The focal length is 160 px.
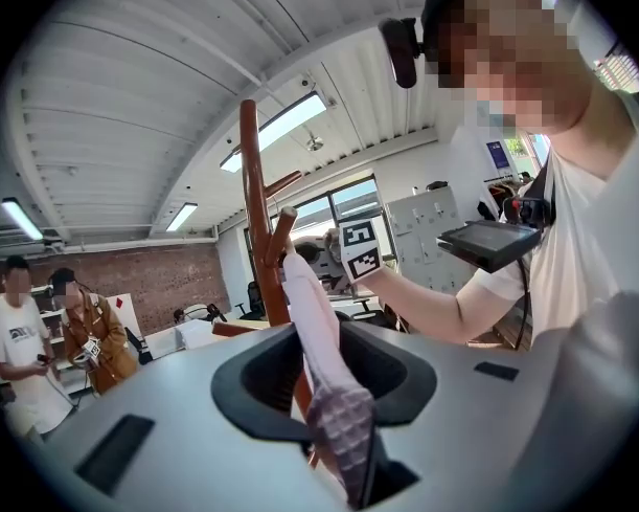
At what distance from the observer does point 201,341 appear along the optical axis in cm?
124.3

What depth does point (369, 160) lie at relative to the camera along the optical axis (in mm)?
2364

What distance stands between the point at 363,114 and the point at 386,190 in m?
1.26

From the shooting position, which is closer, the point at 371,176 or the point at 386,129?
the point at 386,129

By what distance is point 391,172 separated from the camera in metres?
2.32

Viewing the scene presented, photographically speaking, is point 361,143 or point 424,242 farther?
point 361,143

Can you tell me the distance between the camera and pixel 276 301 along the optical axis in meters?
0.20

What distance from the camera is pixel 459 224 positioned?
1.61 metres

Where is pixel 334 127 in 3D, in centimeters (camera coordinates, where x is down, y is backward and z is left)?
(-165.2, -167.0, -18.3)

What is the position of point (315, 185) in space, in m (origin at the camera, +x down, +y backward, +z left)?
(-1.356, -2.881, 0.084)

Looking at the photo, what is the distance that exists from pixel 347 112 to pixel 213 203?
2953 millimetres

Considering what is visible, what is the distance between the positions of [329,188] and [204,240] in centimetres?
370.3

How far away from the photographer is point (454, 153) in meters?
1.79

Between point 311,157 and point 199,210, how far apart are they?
2611 millimetres

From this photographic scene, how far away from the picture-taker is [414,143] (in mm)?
1958

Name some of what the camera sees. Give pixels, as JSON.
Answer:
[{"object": "brick wall", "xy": [147, 283]}, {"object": "ribbed ceiling", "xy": [126, 108]}]

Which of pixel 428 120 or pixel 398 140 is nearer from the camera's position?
pixel 428 120

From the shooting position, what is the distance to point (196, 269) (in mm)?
3823
